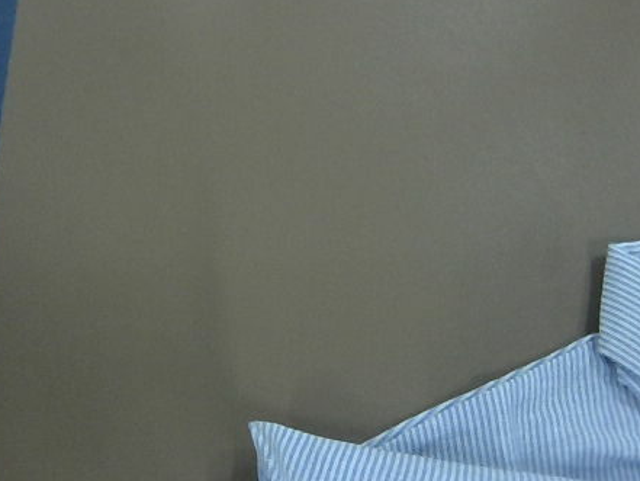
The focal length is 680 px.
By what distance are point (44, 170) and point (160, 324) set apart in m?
0.075

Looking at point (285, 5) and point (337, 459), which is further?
point (285, 5)

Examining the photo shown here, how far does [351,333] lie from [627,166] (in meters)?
0.136

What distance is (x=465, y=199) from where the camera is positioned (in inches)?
10.59

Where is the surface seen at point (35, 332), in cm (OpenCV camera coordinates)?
(-10.1, 3.2, 23.5)

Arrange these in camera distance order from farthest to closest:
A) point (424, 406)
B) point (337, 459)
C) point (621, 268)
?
1. point (621, 268)
2. point (424, 406)
3. point (337, 459)

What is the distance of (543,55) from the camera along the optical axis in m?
0.295

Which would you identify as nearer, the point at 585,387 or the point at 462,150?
the point at 585,387

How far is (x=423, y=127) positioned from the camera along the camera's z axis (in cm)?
27.7

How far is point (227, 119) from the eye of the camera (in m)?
0.267

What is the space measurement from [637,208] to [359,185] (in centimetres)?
11.3

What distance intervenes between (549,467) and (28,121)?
23.0cm

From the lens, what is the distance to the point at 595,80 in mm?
294

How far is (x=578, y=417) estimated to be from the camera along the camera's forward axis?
0.802 ft

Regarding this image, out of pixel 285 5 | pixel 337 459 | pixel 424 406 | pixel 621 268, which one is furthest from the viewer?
pixel 285 5

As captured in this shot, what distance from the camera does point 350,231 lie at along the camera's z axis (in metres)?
0.259

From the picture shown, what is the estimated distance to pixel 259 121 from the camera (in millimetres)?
269

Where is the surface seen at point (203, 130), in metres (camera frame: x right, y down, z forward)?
(-0.046, -0.044, 0.265)

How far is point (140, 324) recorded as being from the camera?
0.240 metres

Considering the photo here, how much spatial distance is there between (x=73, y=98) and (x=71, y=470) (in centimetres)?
14.0

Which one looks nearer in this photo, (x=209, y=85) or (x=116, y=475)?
(x=116, y=475)

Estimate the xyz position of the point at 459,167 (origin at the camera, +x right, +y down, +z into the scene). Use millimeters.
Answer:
(56, -29, 273)
